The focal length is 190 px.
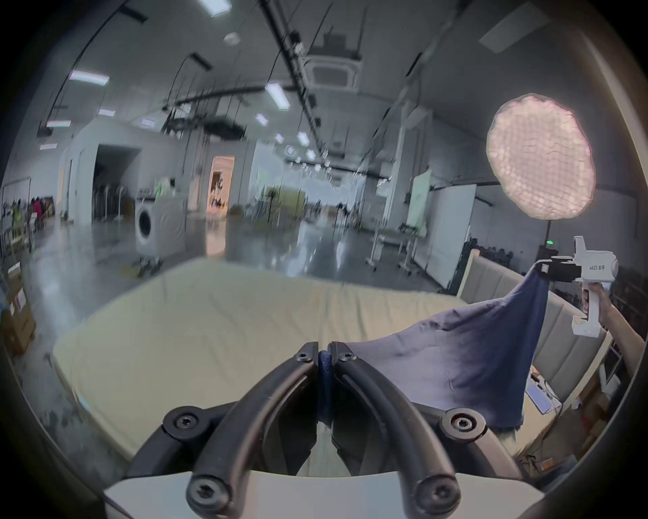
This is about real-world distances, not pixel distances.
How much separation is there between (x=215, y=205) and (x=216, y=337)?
8006mm

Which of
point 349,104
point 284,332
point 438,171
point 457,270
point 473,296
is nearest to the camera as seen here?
point 284,332

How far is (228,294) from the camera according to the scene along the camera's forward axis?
0.82 m

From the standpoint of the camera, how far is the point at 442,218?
3250 mm

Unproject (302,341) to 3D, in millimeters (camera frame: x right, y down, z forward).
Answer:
(-75, 285, 635)

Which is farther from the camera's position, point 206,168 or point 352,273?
point 206,168

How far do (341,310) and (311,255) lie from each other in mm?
2784

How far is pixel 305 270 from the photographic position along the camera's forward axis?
9.138 ft

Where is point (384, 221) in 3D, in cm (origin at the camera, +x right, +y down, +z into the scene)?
(208.6, -133.4, 632.1)

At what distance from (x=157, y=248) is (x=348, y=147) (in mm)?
7898

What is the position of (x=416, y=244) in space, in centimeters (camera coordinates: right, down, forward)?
(228.9, -40.0, 441.0)

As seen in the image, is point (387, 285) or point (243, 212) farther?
point (243, 212)

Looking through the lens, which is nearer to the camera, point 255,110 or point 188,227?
point 188,227

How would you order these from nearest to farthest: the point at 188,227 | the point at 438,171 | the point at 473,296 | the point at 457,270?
the point at 473,296
the point at 457,270
the point at 188,227
the point at 438,171

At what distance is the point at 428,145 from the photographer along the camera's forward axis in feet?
17.23

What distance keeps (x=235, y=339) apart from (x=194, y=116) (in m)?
8.22

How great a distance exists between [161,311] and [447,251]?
367.4cm

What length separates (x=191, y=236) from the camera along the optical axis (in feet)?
11.31

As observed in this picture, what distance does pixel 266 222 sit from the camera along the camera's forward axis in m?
6.32

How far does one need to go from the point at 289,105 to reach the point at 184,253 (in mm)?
4428

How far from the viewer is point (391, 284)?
280.5cm

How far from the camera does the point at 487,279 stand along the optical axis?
971 mm

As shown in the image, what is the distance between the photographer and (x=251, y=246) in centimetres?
349.6
